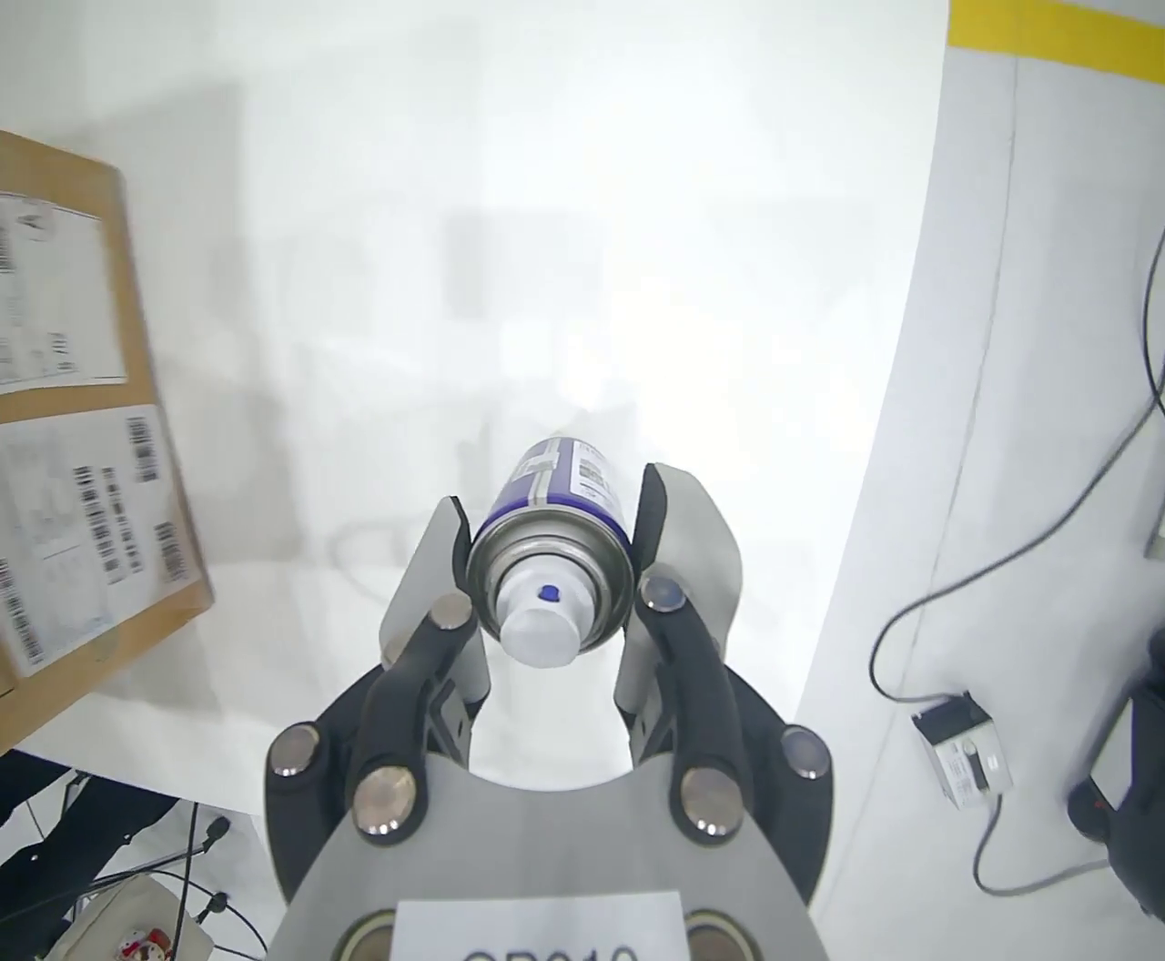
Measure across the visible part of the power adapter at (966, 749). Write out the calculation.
Physical size ≈ 14.1 cm
Opposite edges: (932, 765), (998, 736)
Size in the image = sqrt((998 - 932)^2 + (765 - 736)^2) = 72 px
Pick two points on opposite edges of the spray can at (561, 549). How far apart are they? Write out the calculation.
Physical size ≈ 3.7 cm
Opposite edges: (468, 574), (626, 533)
Size in the image = sqrt((626 - 468)^2 + (574 - 533)^2) = 163 px
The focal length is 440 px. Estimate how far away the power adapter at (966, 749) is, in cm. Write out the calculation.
Depth = focal length * physical size / size in the image = 440 * 14.1 / 72 = 86.2 cm
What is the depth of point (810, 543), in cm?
21.2
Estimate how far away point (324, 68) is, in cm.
17.0
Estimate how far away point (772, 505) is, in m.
0.21
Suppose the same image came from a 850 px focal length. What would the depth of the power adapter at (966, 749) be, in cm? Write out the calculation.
Depth = focal length * physical size / size in the image = 850 * 14.1 / 72 = 166.5 cm
